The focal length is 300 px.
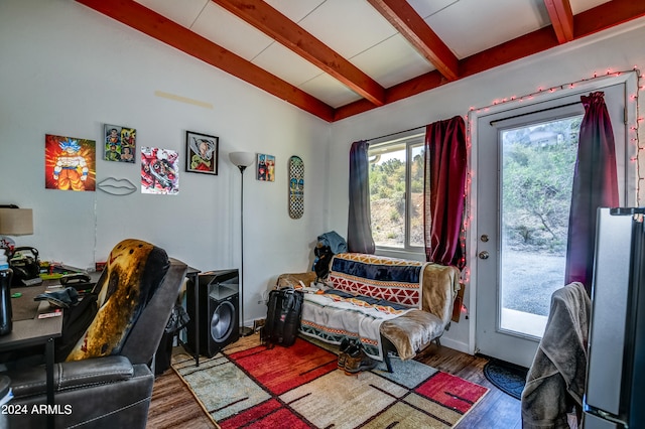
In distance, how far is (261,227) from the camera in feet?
12.0

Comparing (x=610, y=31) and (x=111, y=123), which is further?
(x=111, y=123)

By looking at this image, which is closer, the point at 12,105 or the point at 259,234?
the point at 12,105

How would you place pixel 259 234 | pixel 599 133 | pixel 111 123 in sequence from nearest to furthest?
pixel 599 133, pixel 111 123, pixel 259 234

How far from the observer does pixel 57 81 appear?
244 centimetres

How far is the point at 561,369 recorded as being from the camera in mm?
1153

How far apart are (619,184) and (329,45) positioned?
255 cm

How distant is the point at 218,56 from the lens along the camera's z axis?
10.4 feet

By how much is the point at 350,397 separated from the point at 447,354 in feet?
3.94

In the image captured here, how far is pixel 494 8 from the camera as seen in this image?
2.25 meters

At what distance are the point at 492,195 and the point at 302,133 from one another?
241cm

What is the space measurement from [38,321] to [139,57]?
256cm

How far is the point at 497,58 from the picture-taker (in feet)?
8.73

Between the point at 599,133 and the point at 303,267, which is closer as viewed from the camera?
the point at 599,133

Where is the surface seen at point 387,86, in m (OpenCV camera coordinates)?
(0.75, -1.48, 3.51)

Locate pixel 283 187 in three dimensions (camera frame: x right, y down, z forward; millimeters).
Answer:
(-491, -338, 3846)

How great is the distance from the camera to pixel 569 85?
2.29m

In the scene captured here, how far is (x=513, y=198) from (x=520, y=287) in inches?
29.6

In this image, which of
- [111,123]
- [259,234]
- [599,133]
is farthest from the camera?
[259,234]

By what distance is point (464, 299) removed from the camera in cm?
286

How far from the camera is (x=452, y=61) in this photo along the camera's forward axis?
2.82 m

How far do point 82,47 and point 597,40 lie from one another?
13.2ft

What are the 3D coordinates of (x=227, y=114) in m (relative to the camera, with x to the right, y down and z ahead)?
(-1.06, -1.11, 3.38)
